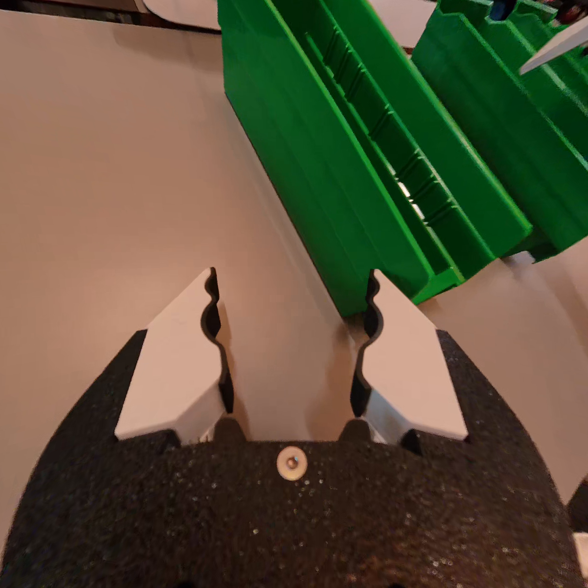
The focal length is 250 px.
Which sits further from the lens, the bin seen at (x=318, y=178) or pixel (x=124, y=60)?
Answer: pixel (x=124, y=60)
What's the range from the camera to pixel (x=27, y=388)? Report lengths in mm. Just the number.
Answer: 136
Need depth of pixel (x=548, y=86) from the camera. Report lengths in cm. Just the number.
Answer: 27.3
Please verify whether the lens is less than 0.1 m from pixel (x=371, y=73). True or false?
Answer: false
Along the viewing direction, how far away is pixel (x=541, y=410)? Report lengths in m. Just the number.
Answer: 0.243
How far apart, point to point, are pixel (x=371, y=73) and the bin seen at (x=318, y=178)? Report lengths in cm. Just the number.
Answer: 11.9
